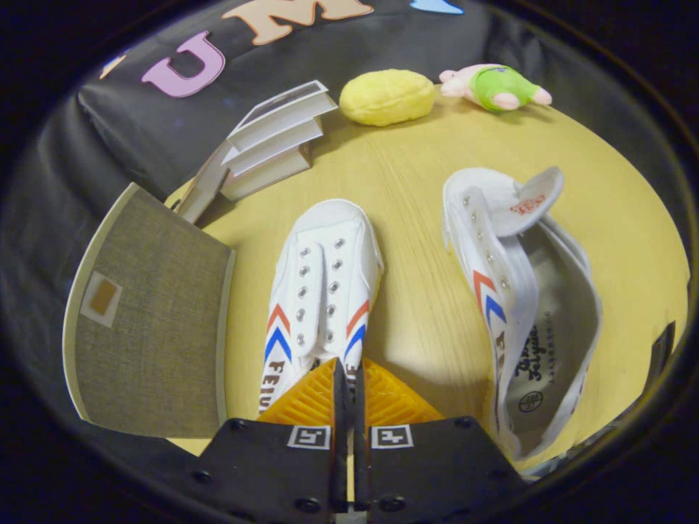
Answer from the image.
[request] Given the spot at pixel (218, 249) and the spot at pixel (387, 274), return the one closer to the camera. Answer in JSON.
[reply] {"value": "spot at pixel (387, 274)"}
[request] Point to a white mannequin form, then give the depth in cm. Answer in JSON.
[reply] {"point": null, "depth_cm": null}
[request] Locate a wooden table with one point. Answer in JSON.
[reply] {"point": [406, 182]}
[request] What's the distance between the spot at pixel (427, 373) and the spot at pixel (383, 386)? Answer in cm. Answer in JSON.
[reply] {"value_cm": 4.8}
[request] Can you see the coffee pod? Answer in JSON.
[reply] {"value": false}
